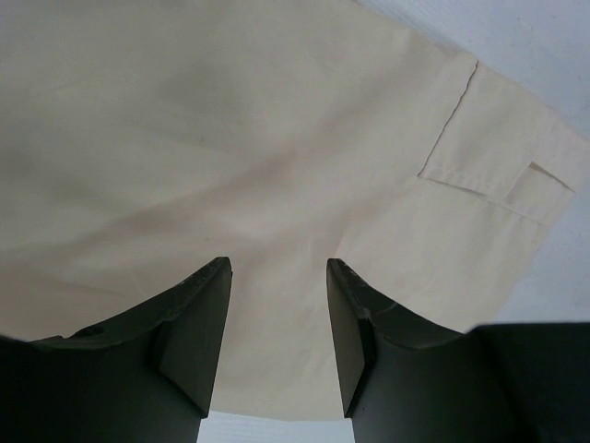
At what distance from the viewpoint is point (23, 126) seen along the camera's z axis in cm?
16.3

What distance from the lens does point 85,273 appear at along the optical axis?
186mm

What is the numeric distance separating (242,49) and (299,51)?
0.03 meters

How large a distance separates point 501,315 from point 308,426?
7.82 inches

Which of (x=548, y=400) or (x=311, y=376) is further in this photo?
(x=311, y=376)

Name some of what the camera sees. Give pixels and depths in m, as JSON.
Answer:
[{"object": "cloth", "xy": [230, 138], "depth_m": 0.199}]

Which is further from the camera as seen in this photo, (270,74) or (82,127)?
(270,74)

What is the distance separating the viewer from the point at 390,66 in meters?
0.22

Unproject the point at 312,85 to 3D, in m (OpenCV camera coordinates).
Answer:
(0.008, -0.082, 0.208)

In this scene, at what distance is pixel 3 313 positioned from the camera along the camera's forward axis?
176mm

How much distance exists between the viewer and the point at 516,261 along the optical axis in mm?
309

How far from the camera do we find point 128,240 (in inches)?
7.48

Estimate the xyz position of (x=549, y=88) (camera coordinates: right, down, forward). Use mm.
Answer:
(199, -109, 281)

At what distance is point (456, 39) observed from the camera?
0.795 ft

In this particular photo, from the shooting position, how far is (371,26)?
0.21m

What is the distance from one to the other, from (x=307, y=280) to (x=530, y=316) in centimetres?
24.2

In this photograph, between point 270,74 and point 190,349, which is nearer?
point 190,349

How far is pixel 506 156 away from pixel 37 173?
30.1 cm
